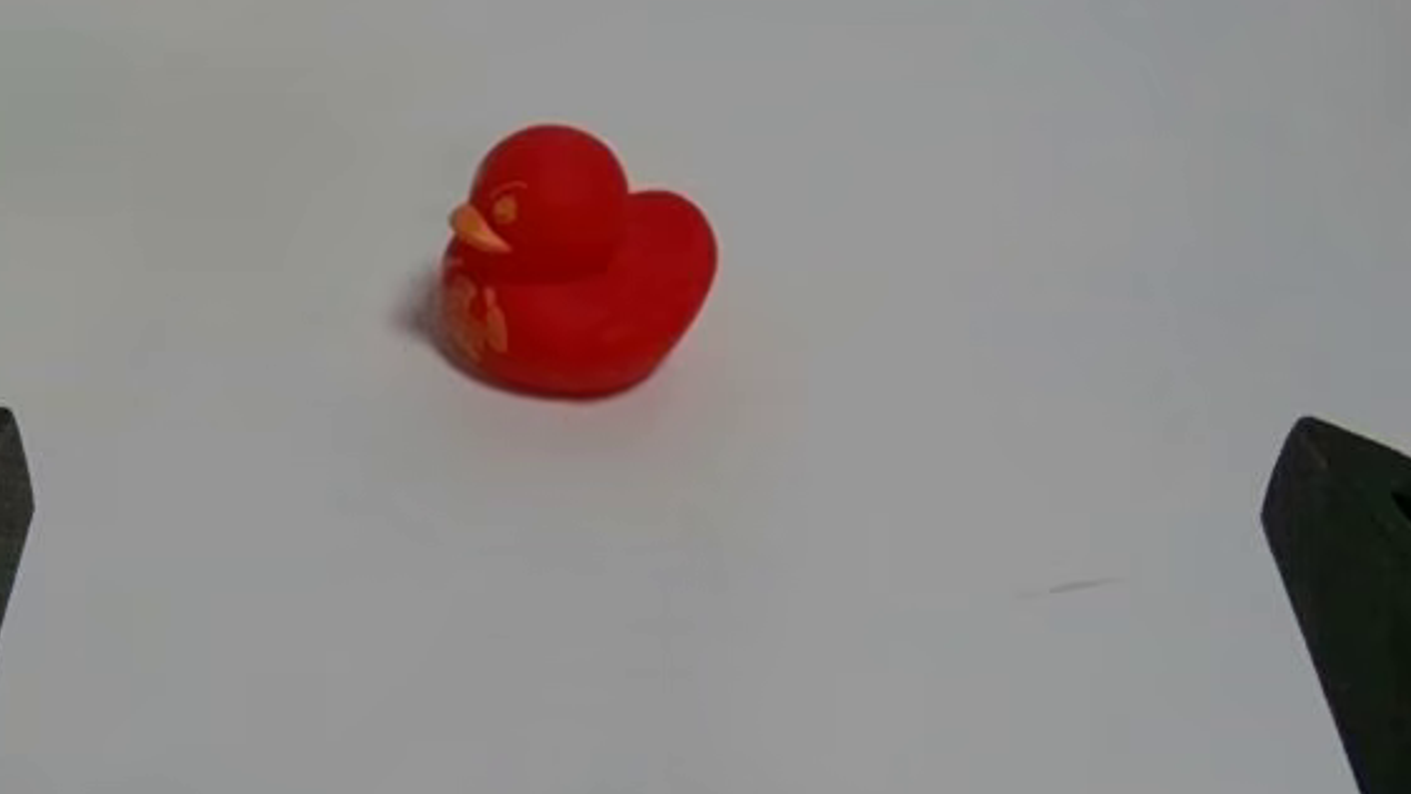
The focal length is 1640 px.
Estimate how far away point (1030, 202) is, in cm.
37.3
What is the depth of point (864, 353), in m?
0.316
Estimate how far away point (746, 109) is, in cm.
38.5
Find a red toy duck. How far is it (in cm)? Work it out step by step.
Position in the image: (581, 260)
Opposite edges: (461, 206), (671, 348)
Apparent size = sqrt((671 - 461)**2 + (348 - 206)**2) = 254 px
True size ~ 4.3 cm
Distance from the camera = focal length * true size / apparent size = 1640 * 4.3 / 254 = 27.8 cm
